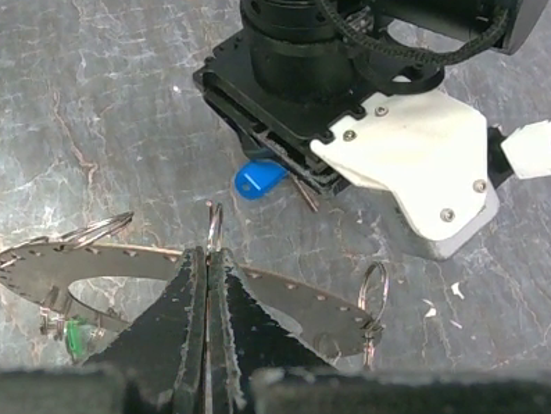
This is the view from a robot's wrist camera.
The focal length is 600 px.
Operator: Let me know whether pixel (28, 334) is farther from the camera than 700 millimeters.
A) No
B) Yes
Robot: A
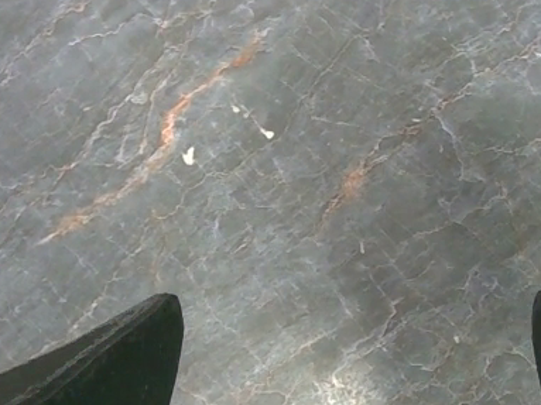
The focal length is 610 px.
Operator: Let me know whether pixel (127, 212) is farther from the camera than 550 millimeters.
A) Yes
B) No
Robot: B
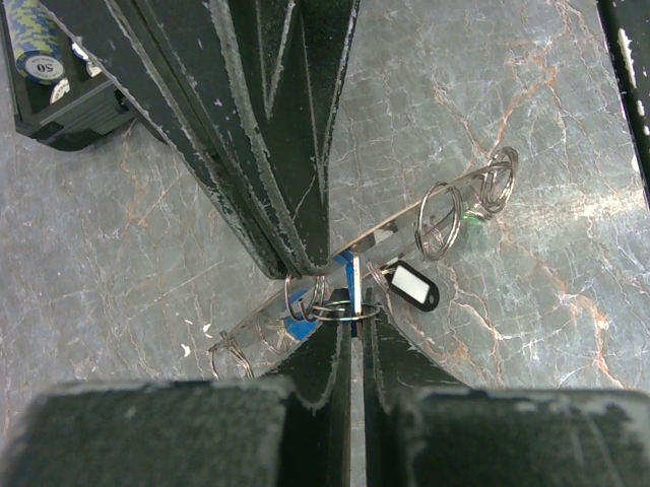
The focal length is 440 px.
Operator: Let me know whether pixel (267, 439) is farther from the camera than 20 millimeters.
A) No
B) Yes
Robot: B
